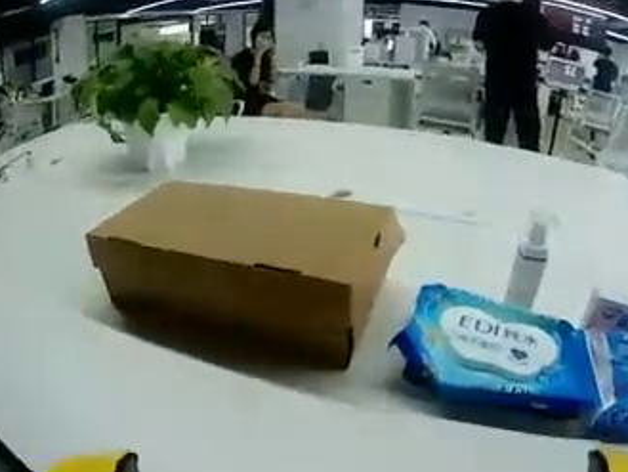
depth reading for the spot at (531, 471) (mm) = 226
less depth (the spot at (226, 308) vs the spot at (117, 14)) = spot at (226, 308)
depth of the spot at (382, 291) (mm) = 441
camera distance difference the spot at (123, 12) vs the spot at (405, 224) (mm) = 4854
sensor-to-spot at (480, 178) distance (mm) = 793
